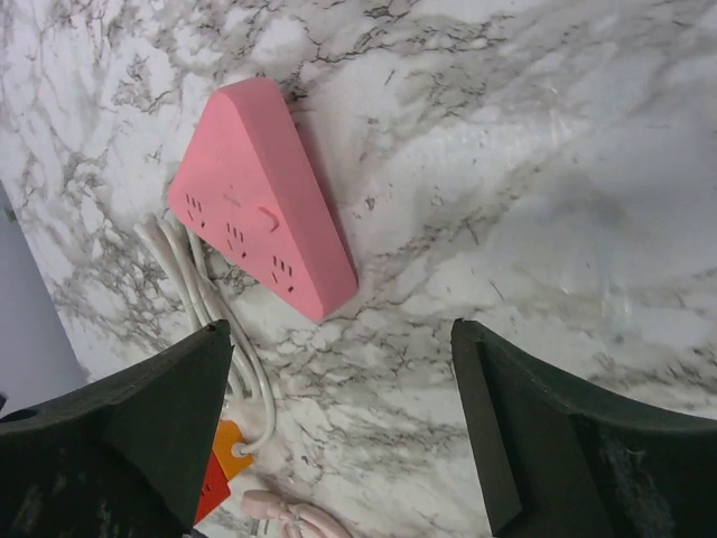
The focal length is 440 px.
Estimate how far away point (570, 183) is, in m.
0.180
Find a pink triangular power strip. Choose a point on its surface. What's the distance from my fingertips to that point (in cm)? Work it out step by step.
Where the fingertips would meet: at (344, 329), depth ~ 14.9 cm
Pink triangular power strip: at (244, 189), depth ~ 24.1 cm
Ahead = object depth - fingertip depth = 24.1 - 14.9 = 9.2 cm
Right of the fingertips ~ -5.8 cm
Down from the fingertips ~ -6.4 cm
Straight-line distance = sqrt(ahead**2 + right**2 + down**2) = sqrt(9.2**2 + (-5.8)**2 + (-6.4)**2) = 12.6 cm
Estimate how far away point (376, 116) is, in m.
0.224
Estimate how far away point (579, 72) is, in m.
0.165
